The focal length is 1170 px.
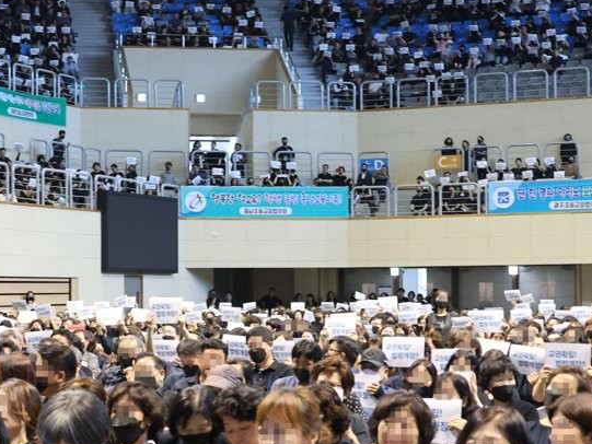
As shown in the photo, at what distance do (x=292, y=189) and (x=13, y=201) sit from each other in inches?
326

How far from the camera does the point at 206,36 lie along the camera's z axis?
1479 inches

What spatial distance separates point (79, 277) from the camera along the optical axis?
30.1m

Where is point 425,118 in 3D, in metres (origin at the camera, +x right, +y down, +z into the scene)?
(3.91, -3.15, 36.09)

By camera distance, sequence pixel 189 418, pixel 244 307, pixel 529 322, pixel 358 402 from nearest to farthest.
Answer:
1. pixel 189 418
2. pixel 358 402
3. pixel 529 322
4. pixel 244 307

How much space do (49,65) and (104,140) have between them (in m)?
2.87

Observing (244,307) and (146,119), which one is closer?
(244,307)

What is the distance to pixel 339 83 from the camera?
3645cm

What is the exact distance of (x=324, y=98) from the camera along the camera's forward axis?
36852 mm

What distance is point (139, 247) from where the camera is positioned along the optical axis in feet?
102

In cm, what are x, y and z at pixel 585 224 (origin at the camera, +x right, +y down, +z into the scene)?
(774, 7, 3205)

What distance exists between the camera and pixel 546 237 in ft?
106

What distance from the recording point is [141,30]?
1467 inches

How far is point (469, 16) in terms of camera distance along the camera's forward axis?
3835 centimetres

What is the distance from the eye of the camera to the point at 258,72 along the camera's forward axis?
1497 inches

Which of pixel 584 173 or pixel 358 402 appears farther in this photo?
pixel 584 173

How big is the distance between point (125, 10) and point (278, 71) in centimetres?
558

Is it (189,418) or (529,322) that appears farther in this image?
(529,322)

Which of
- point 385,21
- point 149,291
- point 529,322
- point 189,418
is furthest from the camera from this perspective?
point 385,21

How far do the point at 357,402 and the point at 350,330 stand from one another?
7.50 m

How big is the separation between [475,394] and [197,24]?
30678mm

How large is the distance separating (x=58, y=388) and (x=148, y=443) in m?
2.35

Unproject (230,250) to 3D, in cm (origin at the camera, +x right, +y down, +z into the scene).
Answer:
(-186, 82, 3310)
